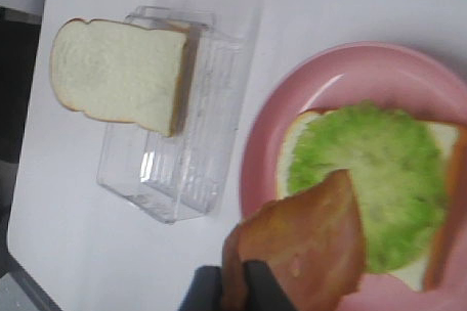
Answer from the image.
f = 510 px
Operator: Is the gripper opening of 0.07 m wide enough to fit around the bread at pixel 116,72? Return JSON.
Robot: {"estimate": false}
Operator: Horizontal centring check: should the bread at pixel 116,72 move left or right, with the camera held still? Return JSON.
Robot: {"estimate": "right"}
